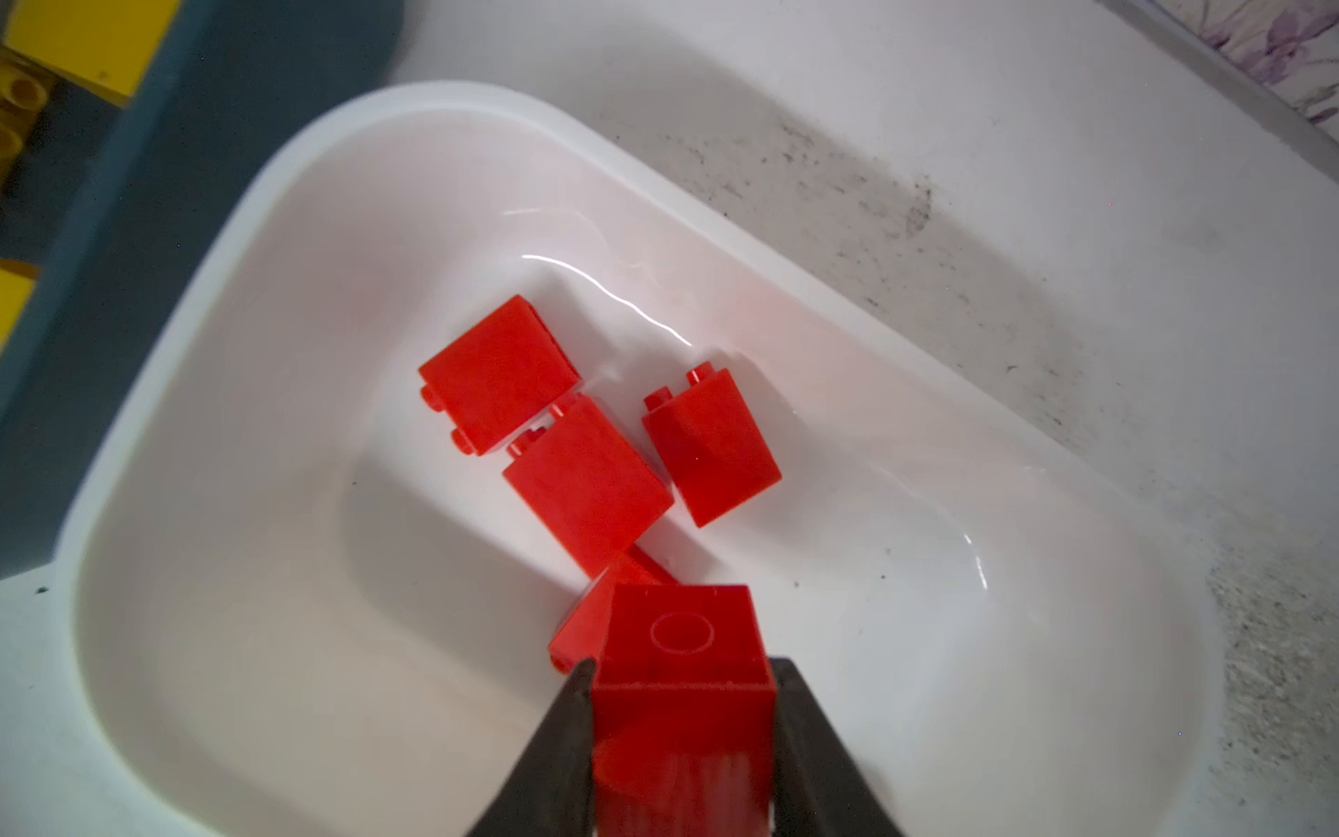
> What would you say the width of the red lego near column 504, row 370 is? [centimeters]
roughly 3.9 centimeters
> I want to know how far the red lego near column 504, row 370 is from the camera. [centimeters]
roughly 14.5 centimeters
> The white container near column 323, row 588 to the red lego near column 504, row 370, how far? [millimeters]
roughly 96 millimeters
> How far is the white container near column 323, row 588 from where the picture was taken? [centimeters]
roughly 15.8 centimeters
